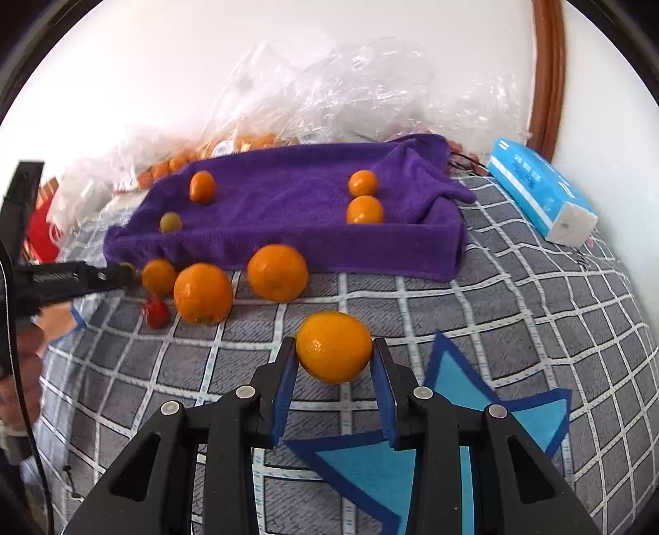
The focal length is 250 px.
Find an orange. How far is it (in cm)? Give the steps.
Pixel: (334, 347)
Edges: (298, 329), (367, 364)
Size in pixels = sqrt((367 - 298)^2 + (364 - 329)^2) = 77 px
Actual size: about 3.3 cm
Depth = focal length * actual size / size in pixels = 250 * 3.3 / 77 = 10.7 cm
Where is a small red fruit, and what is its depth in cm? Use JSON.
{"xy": [157, 313], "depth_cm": 15.5}
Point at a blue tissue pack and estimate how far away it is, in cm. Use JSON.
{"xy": [540, 189], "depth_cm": 19.3}
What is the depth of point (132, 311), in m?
0.170
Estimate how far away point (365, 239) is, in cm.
17.1
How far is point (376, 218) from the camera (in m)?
0.197
